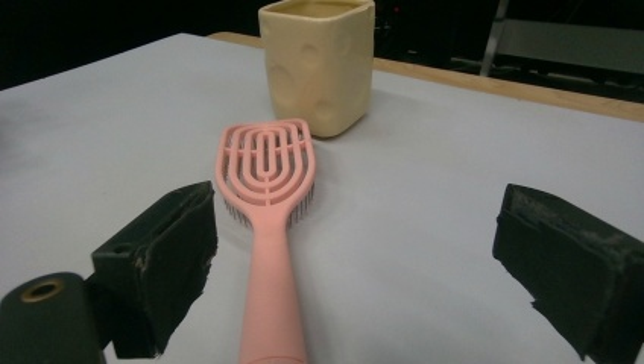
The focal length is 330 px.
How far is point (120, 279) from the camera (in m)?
0.06
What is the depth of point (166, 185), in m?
0.28
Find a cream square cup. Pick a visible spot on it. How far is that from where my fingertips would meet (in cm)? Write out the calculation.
Where the fingertips would meet: pixel (347, 207), depth: about 11.2 cm
Cream square cup: pixel (316, 32), depth: about 25.1 cm
Ahead = object depth - fingertip depth = 25.1 - 11.2 = 13.9 cm
Right of the fingertips: about -1.2 cm
Down from the fingertips: about -12.3 cm
Total distance = sqrt(ahead^2 + right^2 + down^2) = sqrt(13.9^2 + (-1.2)^2 + (-12.3)^2) = 18.6 cm
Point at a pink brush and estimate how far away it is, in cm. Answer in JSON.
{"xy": [265, 173], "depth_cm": 23.6}
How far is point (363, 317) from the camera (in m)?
0.18
